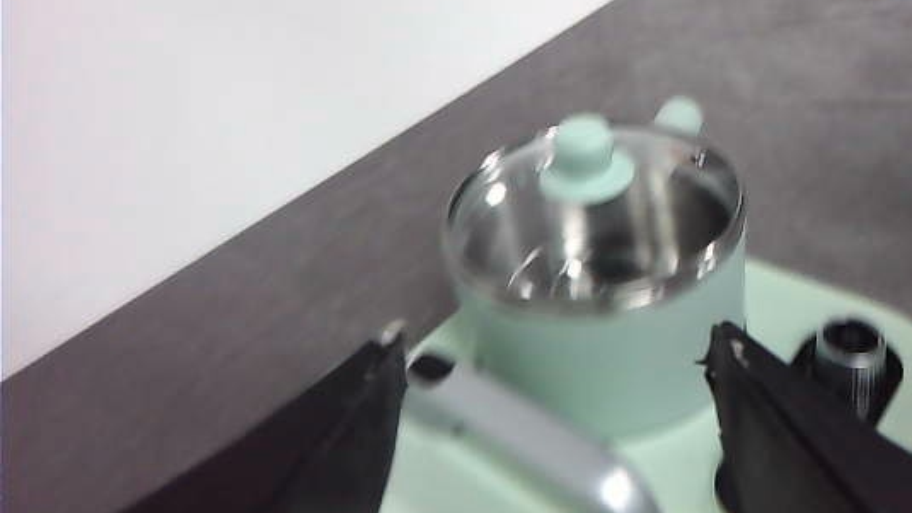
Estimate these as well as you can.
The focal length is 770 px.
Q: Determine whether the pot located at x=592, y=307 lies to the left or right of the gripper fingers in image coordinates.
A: right
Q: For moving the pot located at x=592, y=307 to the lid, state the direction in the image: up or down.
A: up
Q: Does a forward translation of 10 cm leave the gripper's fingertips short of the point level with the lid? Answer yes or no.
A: yes
